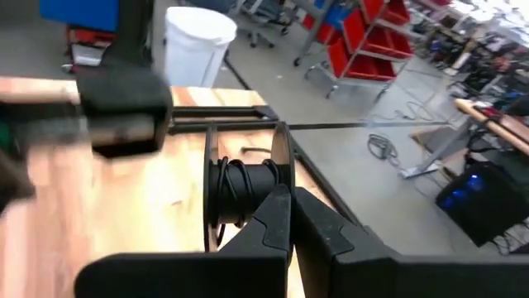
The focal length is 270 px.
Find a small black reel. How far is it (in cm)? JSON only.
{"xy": [240, 183], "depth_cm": 12.2}
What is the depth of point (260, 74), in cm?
290.7
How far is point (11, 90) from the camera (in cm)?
48.8
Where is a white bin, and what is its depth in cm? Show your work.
Pixel: (201, 30)
Edges: (166, 45), (227, 48)
Apparent size = sqrt((227 - 166)^2 + (48 - 45)^2) = 61 px
Real size: about 36.7 cm
Distance = focal length * real size / apparent size = 270 * 36.7 / 61 = 162.4 cm
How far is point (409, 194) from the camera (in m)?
2.285
